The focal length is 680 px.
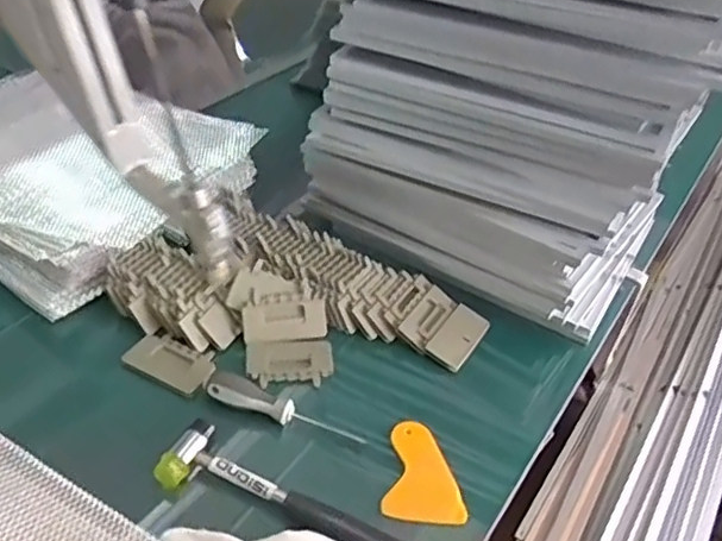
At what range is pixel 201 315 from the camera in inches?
27.03

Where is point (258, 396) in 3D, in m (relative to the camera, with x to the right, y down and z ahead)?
(-0.093, 0.115, 0.624)

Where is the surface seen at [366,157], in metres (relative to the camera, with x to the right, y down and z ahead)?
(0.006, -0.121, 0.734)

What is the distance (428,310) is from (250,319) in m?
0.192

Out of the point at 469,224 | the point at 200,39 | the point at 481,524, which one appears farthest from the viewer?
the point at 200,39

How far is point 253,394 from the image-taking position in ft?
2.058

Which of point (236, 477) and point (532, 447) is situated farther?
point (532, 447)

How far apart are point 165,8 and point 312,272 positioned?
120.4cm

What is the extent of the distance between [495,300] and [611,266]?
0.138 meters

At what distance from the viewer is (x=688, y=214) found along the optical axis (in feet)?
3.752

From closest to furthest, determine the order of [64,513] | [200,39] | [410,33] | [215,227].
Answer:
[215,227] → [64,513] → [410,33] → [200,39]

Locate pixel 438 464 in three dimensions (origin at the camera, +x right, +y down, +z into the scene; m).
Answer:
(0.069, 0.172, 0.605)

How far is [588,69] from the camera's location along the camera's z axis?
596mm

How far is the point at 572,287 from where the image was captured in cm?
68.4

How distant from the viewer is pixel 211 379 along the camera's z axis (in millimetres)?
636

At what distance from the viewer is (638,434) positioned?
894 millimetres

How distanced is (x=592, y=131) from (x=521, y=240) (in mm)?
128

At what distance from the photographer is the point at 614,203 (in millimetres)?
652

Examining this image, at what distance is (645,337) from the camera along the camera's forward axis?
1123 millimetres

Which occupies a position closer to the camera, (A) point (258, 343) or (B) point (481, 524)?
(A) point (258, 343)

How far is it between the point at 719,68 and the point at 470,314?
332 millimetres

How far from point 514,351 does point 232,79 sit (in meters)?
1.318

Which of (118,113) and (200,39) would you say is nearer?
(118,113)
